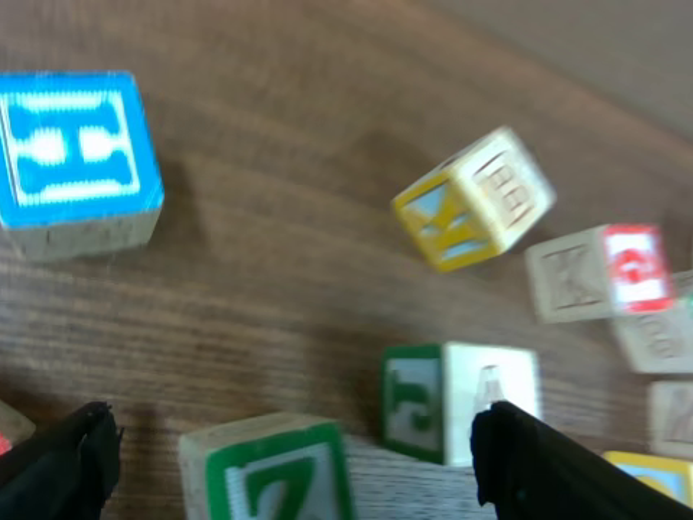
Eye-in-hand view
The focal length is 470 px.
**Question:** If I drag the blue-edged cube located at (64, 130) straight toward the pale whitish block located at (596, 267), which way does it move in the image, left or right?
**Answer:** right

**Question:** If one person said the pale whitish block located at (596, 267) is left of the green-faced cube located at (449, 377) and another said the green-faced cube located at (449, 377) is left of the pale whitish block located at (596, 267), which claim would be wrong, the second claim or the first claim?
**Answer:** the first claim

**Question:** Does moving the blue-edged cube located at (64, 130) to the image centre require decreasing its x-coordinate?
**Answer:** no

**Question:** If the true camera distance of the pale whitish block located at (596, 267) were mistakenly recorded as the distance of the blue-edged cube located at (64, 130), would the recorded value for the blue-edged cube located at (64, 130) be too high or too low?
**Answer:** too high

